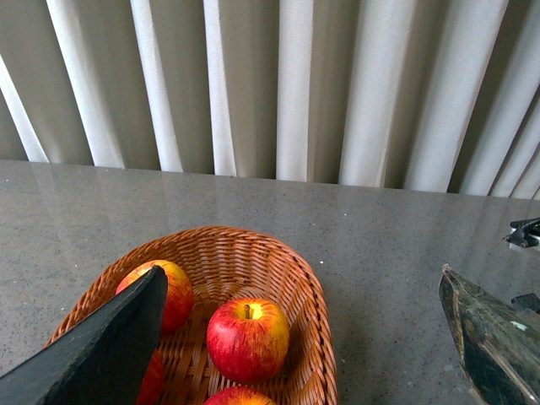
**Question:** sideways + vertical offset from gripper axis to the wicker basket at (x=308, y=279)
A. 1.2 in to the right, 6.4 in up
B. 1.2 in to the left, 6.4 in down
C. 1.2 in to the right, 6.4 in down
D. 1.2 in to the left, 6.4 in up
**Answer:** C

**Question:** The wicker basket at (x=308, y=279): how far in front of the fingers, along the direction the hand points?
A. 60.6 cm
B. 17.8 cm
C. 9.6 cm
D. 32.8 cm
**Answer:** B

